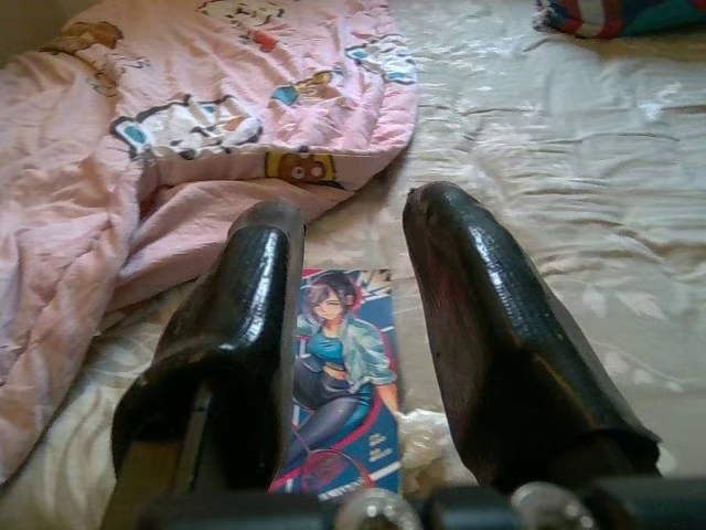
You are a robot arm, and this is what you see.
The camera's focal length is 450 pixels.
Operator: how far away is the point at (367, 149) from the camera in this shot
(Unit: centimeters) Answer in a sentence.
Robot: The estimated depth of the point at (367, 149) from the camera is 49.7 centimeters.
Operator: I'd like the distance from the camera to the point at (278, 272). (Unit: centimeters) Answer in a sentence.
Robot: Measured from the camera, the point at (278, 272) is 6.7 centimeters away.
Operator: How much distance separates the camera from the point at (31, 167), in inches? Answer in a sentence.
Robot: The camera is separated from the point at (31, 167) by 19.8 inches.
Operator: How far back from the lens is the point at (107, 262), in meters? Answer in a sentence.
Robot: The point at (107, 262) has a depth from the camera of 0.350 meters.
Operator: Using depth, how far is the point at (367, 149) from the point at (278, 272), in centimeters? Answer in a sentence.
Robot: The distance of the point at (367, 149) from the point at (278, 272) is about 44.9 centimeters.
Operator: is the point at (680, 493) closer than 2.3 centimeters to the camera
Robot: no
